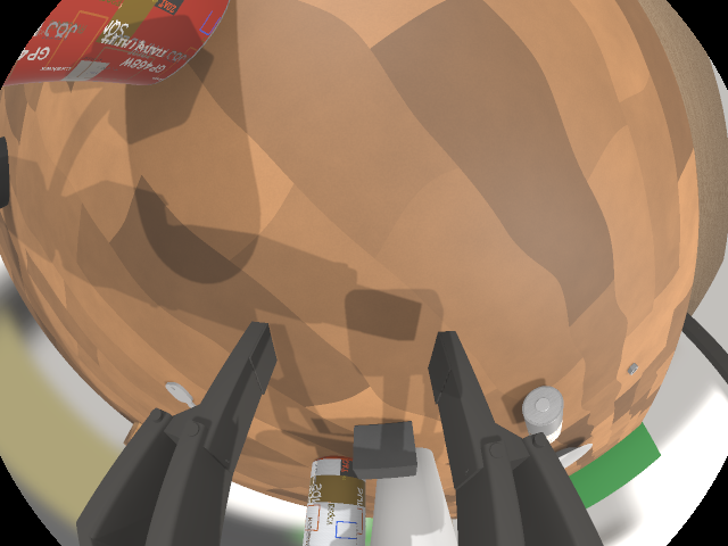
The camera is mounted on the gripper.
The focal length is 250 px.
Question: Measure the block near <385, 451> to the cup near <413, 509>, straight line. Use metres.
Answer: 0.06

Question: Estimate how far from the lens the key near <180, 393> is. Use metres.
Answer: 0.15

Question: Can you tell how far the point at <185, 312> is from the camera (metres)?
Answer: 0.12

